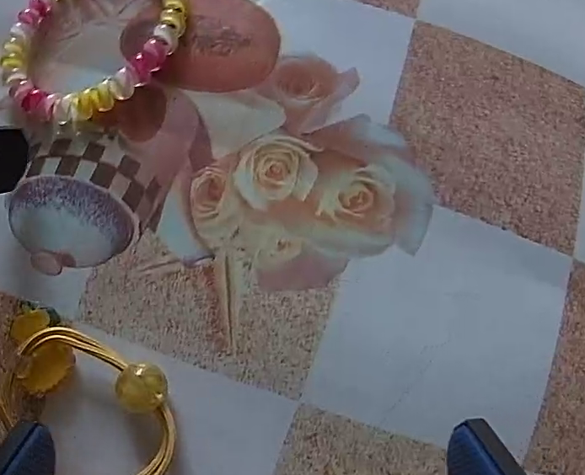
Query: Could you check if pixel (53, 176) is closer to the camera than 8.6 cm? True or false?
Result: False
Query: How far off is pixel (278, 24) from whoever took this picture? Answer in a sentence.
Result: In camera coordinates, pixel (278, 24) has a depth of 16.1 cm.
Query: From this vantage point, how far off is pixel (318, 450)? Answer in a sentence.
Result: Pixel (318, 450) has a depth from the camera of 12.7 cm.
